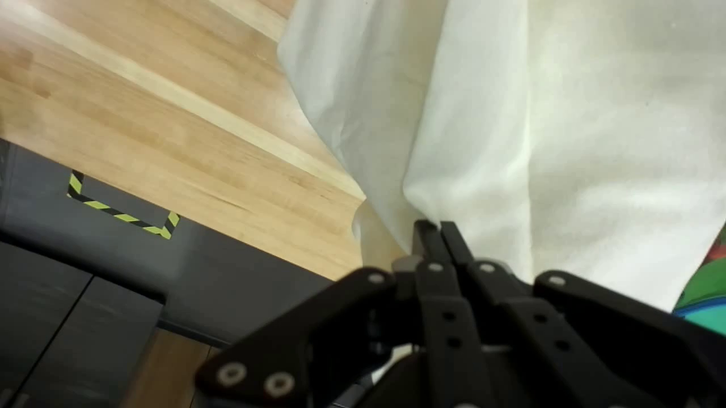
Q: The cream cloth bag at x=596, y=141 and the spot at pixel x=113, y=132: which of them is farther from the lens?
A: The spot at pixel x=113, y=132.
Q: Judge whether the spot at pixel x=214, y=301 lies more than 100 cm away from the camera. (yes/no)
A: Yes.
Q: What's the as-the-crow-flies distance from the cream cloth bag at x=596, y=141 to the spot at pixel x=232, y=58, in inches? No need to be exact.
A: About 15 in.
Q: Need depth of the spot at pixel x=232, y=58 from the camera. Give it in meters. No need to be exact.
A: About 0.44 m.
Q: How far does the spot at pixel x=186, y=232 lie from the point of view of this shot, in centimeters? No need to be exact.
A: About 205 cm.
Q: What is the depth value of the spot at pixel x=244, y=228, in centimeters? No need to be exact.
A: About 61 cm.
